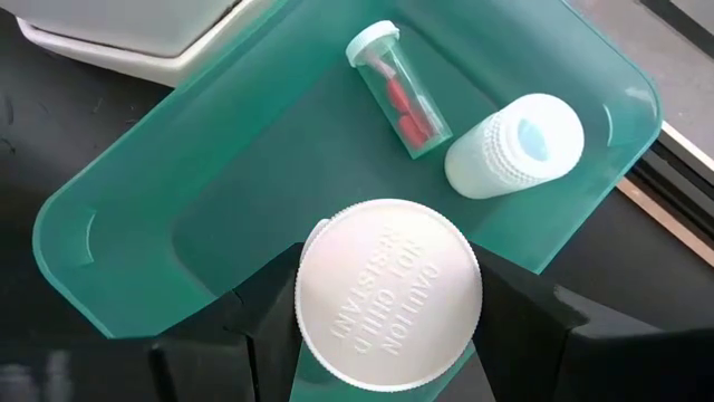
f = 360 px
How far apart are the all-white bottle near [515, 146] and the spot at pixel [690, 55] in real space, point to point, in millimeters?
=> It comes to 161 mm.
How far is the all-white bottle near [515, 146] from where the picture was taken, in millimeters?
=> It's about 126 mm away.
Of the spot at pixel [690, 55] and the white-capped bottle near [387, 293], which sits deeper in the scene?
=> The spot at pixel [690, 55] is more distant.
How far from the camera would you say the spot at pixel [304, 287] is, in millimeters?
=> Estimated at 85 mm.
Which lies at the greater depth: the spot at pixel [457, 102] or the spot at pixel [534, 173]?
=> The spot at pixel [457, 102] is farther.
what is distance of the spot at pixel [156, 130] to the camera
Use millimeters.
=> About 118 mm.
Say which is nearer to the lens: the spot at pixel [505, 113] or the spot at pixel [328, 374].
=> It's the spot at pixel [505, 113].
